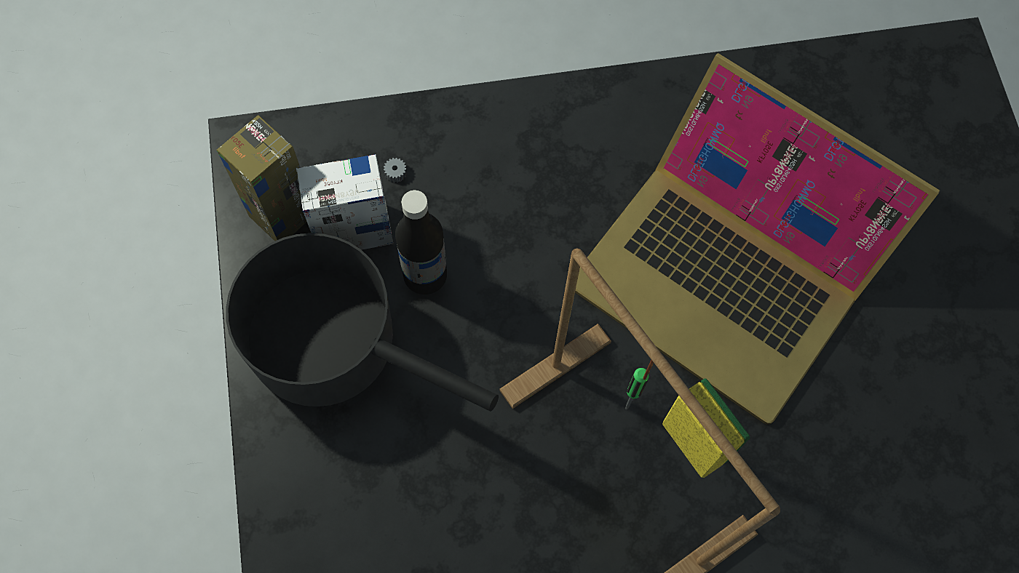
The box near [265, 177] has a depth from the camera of 136 centimeters.
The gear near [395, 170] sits 155 centimeters from the camera.
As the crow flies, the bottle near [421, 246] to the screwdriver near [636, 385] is 35 centimeters.
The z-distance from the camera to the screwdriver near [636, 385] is 116 centimeters.
